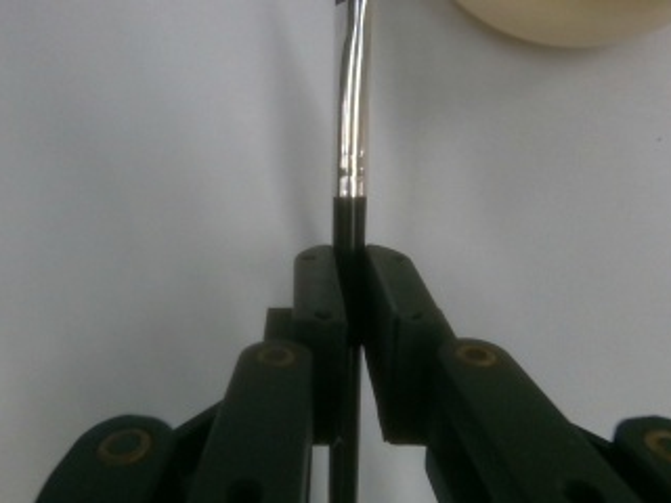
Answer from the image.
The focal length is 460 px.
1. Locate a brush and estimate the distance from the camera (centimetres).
(351, 103), 8.4 cm
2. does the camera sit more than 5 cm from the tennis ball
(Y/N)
I can't tell, because I don't see any tennis ball.
